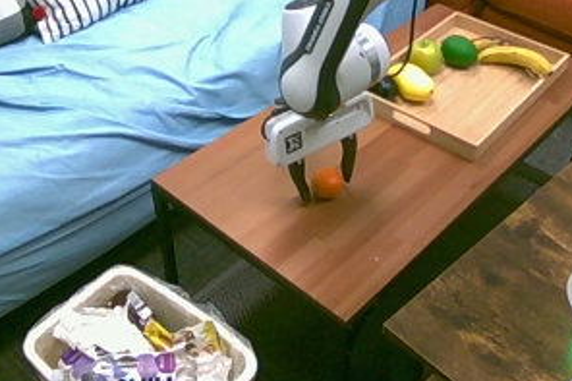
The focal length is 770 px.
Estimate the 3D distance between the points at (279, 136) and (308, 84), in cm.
17.9
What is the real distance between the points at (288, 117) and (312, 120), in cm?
3.8
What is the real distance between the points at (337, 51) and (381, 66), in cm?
13.2
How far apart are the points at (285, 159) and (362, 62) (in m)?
0.230
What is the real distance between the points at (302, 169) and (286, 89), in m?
0.225
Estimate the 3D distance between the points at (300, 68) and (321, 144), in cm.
23.8
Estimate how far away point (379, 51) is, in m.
1.106
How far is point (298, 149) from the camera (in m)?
1.225
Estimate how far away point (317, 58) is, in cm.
102.3
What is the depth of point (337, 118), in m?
1.253
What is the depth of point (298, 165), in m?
1.245
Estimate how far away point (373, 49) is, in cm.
110.0
